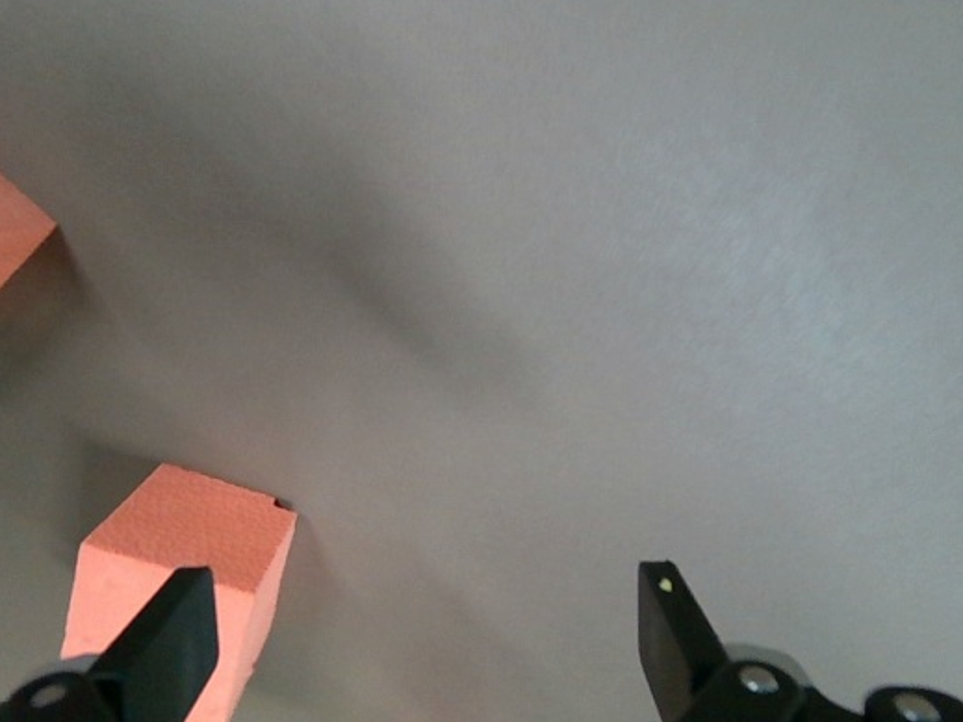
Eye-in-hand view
- If I wanted my jaws lined up with the orange block seen at column 188, row 520, how far would I slide sideways (cm)? Format: JSON Positive means right.
- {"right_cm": -9.1}
- What's the forward offset of the orange block seen at column 188, row 520 from the fingertips along the tool axis (cm)? Format: JSON
- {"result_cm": 9.0}
